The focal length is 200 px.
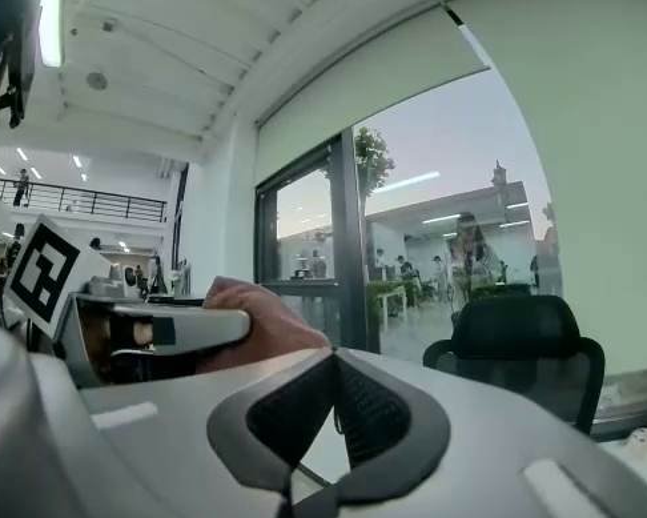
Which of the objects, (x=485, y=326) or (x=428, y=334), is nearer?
(x=485, y=326)

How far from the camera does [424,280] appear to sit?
819 millimetres

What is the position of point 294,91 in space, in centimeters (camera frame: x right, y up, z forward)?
(-25.3, 133.4, 131.7)

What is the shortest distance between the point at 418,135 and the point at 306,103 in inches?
36.47

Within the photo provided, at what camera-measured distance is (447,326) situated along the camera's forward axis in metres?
0.741

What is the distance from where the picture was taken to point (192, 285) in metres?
2.246

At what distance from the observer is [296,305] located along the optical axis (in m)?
1.478

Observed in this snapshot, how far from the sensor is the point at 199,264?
2014 millimetres

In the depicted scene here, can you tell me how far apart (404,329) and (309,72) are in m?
1.843

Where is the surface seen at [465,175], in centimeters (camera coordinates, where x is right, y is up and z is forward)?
(54.4, 32.3, 63.1)

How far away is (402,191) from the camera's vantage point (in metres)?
0.840

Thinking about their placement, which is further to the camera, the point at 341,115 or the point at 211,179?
the point at 211,179

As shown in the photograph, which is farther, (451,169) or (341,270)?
(341,270)

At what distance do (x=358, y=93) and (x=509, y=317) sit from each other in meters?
1.235

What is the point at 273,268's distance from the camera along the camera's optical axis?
1590 mm

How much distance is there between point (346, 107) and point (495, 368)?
1.345 m

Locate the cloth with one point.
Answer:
(264, 321)

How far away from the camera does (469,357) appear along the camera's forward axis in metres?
0.467
